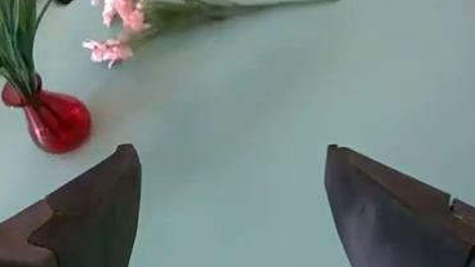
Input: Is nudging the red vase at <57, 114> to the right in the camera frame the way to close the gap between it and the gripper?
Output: yes
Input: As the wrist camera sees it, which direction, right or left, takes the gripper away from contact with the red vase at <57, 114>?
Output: right
